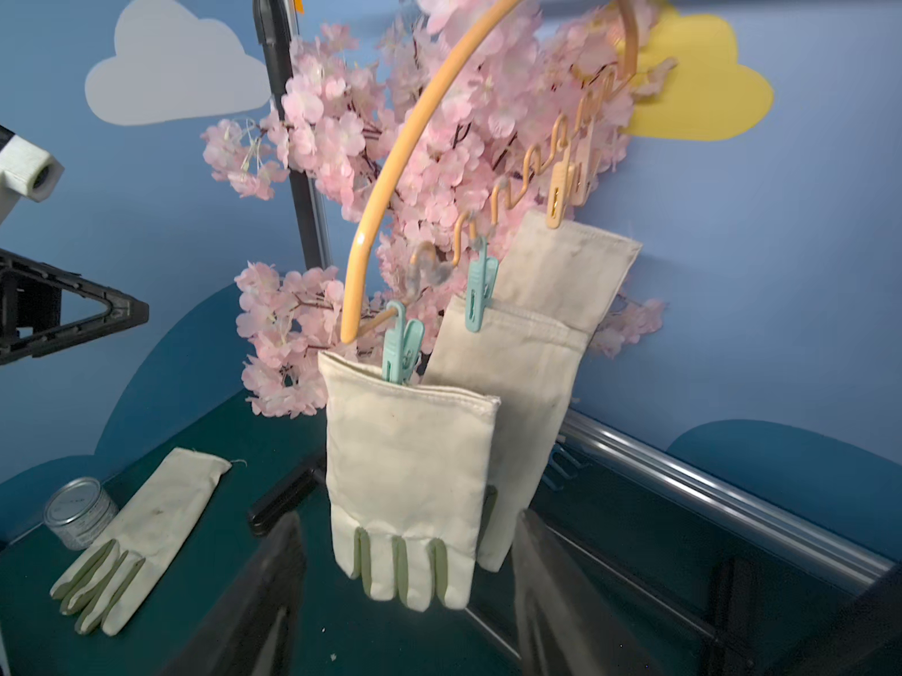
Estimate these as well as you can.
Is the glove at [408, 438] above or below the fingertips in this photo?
above

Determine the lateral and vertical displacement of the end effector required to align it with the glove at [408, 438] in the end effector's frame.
right 0.1 inches; down 2.4 inches

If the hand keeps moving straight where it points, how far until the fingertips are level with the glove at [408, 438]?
4.0 inches

